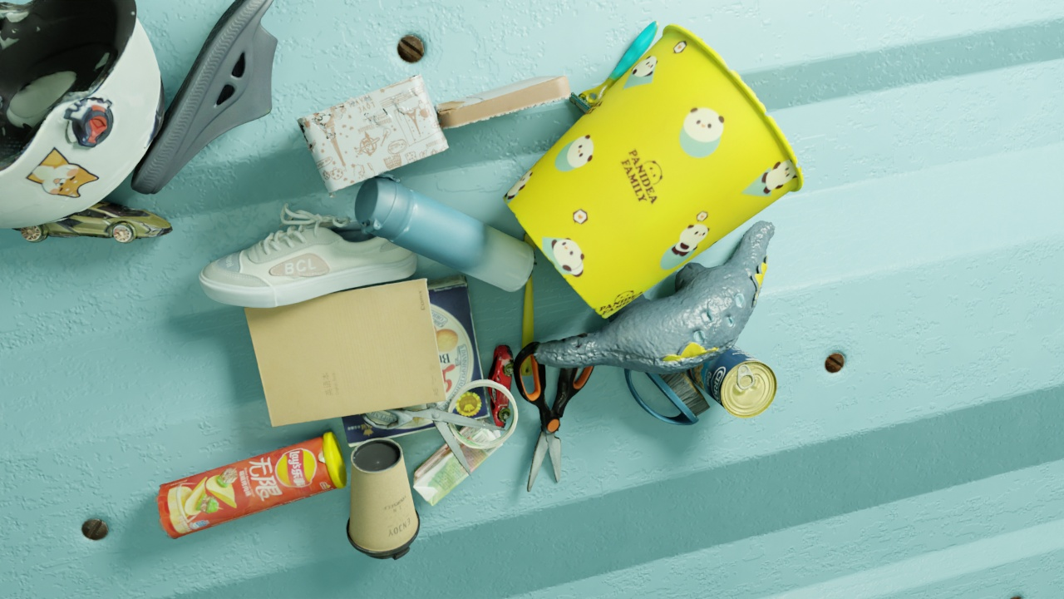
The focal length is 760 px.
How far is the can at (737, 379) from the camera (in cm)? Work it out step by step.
Edges: (707, 361), (767, 408)
True span parallel to the image plane ≈ 9.9 cm
Span in the image = sqrt((767 - 707)^2 + (408 - 361)^2) = 76 px
Depth = focal length * true span / span in the image = 760 * 9.9 / 76 = 99.0 cm
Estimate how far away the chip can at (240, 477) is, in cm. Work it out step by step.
Edges: (159, 515), (342, 457)
True span parallel to the image plane ≈ 23.6 cm
Span in the image = sqrt((342 - 159)^2 + (515 - 457)^2) = 192 px
Depth = focal length * true span / span in the image = 760 * 23.6 / 192 = 93.4 cm
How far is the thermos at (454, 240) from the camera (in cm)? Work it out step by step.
Edges: (356, 195), (529, 278)
True span parallel to the image plane ≈ 21.6 cm
Span in the image = sqrt((529 - 356)^2 + (278 - 195)^2) = 192 px
Depth = focal length * true span / span in the image = 760 * 21.6 / 192 = 85.5 cm
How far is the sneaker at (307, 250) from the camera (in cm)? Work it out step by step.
Edges: (208, 297), (410, 251)
True span parallel to the image plane ≈ 23.3 cm
Span in the image = sqrt((410 - 208)^2 + (297 - 251)^2) = 207 px
Depth = focal length * true span / span in the image = 760 * 23.3 / 207 = 85.5 cm
